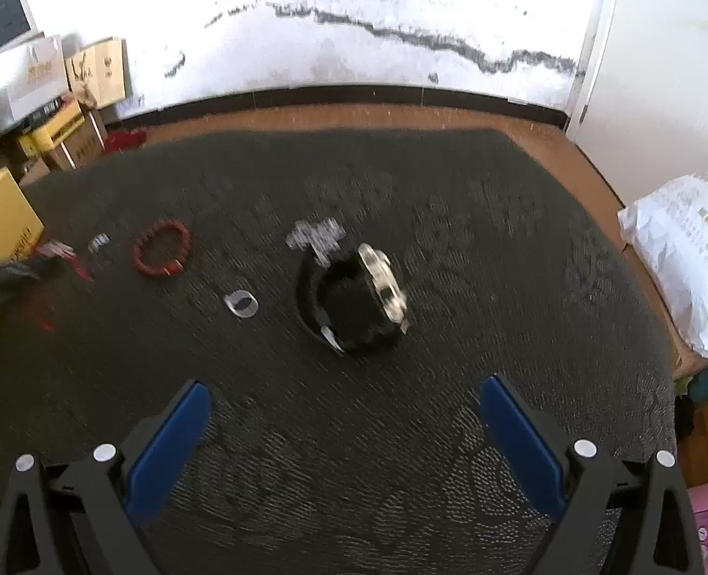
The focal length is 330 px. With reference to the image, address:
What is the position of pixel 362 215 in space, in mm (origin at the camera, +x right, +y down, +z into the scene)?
(7, -62, 283)

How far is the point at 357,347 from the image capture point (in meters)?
0.197

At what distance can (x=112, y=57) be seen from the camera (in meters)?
0.928

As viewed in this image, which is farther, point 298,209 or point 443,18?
point 443,18

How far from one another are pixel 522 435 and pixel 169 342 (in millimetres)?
224

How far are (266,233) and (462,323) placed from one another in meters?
0.172

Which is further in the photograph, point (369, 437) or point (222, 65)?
point (222, 65)

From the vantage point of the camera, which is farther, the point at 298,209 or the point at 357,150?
the point at 357,150

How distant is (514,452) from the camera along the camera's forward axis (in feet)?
0.265

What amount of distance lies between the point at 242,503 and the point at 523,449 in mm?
154

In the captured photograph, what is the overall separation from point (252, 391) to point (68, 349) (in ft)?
0.589

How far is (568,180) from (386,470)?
4.517 feet

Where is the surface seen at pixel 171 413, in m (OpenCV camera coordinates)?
(-0.054, 0.038, 0.083)

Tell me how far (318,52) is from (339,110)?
296 mm

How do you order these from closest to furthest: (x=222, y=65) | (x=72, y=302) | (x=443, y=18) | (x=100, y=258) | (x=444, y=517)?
1. (x=444, y=517)
2. (x=72, y=302)
3. (x=100, y=258)
4. (x=443, y=18)
5. (x=222, y=65)

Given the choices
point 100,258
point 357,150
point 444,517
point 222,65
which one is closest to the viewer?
point 444,517

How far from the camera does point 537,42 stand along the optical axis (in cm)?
104.0

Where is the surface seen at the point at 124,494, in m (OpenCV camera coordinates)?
(-0.054, 0.049, 0.052)

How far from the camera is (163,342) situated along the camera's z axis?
0.687 feet

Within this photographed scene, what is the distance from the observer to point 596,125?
1093 millimetres

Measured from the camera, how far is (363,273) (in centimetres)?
20.4

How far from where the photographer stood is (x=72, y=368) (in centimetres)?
19.0

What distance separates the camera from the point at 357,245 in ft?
0.863
